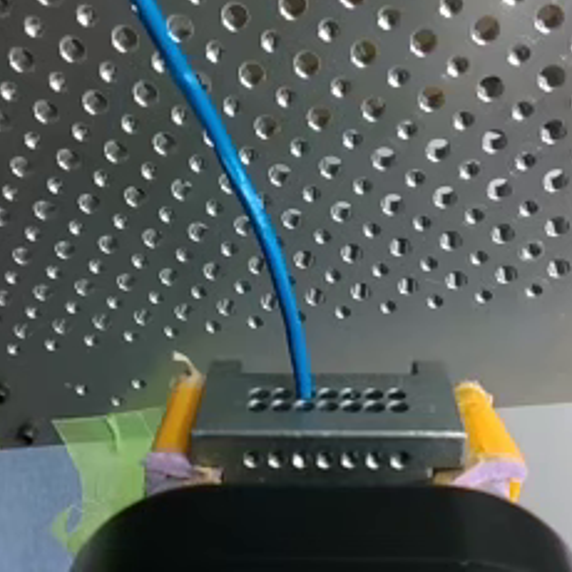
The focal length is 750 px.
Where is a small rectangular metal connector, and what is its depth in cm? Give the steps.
Pixel: (376, 433)
Opposite edges: (197, 421), (461, 425)
Apparent size = sqrt((461 - 197)^2 + (425 - 421)^2) = 264 px
True size ≈ 4.2 cm
Distance from the camera = focal length * true size / apparent size = 750 * 4.2 / 264 = 11.9 cm
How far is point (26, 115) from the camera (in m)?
0.28
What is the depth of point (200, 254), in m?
0.31
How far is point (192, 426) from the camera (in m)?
0.12
